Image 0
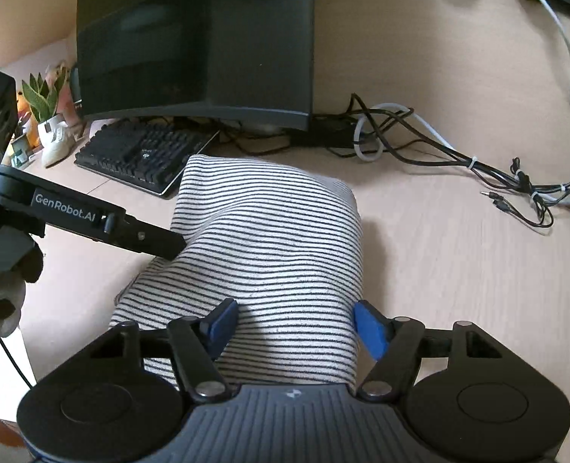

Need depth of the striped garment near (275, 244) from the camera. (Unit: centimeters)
That's 14.6 cm.
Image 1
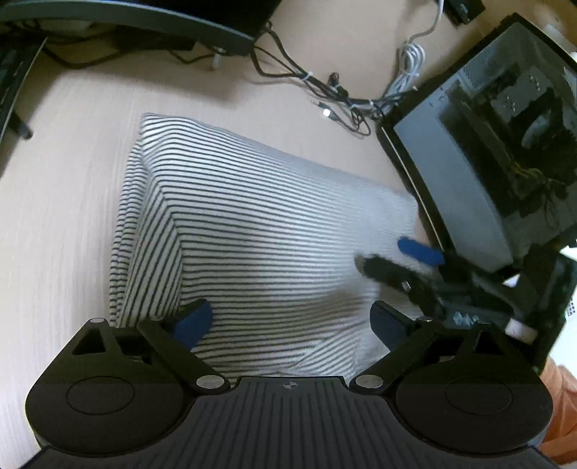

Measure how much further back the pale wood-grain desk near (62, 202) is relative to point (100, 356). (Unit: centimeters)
6.3 cm behind.
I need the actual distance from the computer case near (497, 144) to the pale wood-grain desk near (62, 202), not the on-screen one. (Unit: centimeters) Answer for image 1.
About 50.2 cm, straight-line.
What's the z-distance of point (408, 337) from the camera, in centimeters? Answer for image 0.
8.1 cm or so.
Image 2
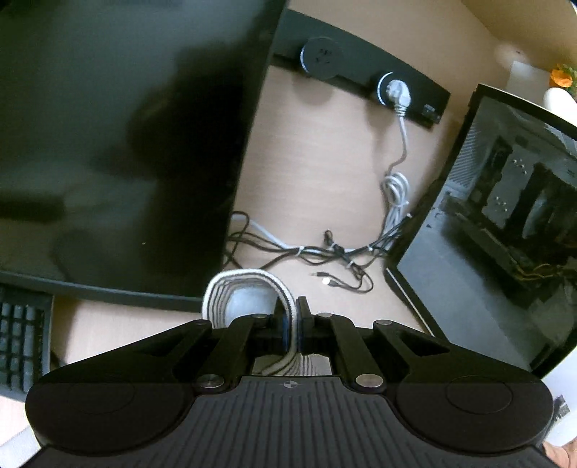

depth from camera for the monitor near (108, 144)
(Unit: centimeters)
Depth: 13.6 cm.
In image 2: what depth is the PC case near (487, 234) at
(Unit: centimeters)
The camera is 31.2 cm from the PC case near (487, 234).
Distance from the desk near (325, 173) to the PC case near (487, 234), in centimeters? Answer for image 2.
Estimated: 27.2 cm.
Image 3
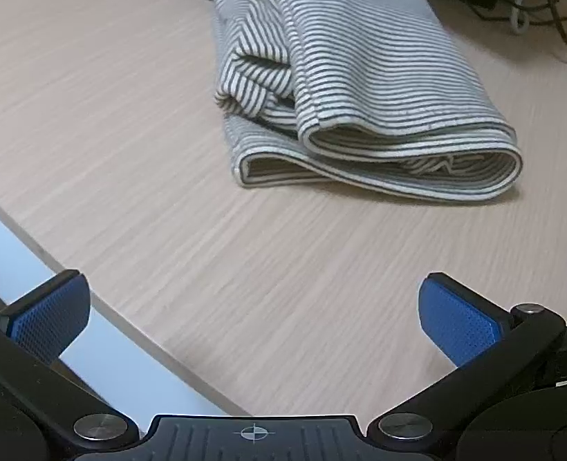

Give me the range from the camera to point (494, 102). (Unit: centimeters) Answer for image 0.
It's 27.8 cm away.
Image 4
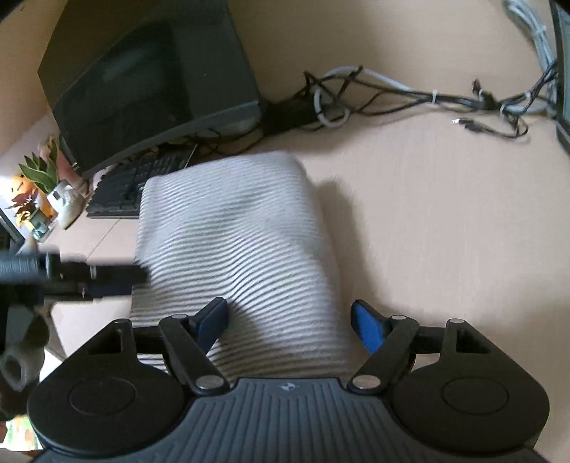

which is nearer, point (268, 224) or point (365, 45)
Should be point (268, 224).
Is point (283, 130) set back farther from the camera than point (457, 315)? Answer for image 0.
yes
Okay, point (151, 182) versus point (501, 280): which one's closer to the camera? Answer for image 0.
Point (501, 280) is closer.
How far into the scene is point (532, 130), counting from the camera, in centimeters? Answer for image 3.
34.8 cm, roughly.
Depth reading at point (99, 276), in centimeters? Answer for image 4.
About 13.3 cm from the camera.
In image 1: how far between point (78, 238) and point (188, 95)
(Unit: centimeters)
Around 18.8 cm, point to point.
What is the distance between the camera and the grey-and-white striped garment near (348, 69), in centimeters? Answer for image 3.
Its depth is about 23.6 cm.
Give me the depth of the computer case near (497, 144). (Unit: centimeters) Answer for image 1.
It's about 29.1 cm away.
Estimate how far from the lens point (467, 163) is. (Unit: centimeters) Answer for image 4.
It's roughly 22.4 cm from the lens.
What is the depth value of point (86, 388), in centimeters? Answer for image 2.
The camera is 4.5 cm from point (86, 388).
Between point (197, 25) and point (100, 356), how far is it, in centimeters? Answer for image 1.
Somewhere around 19.6 cm.
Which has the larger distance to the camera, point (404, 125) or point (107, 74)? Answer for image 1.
The more distant is point (404, 125).
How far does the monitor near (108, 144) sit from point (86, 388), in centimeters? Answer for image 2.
Around 15.0 cm, point to point.
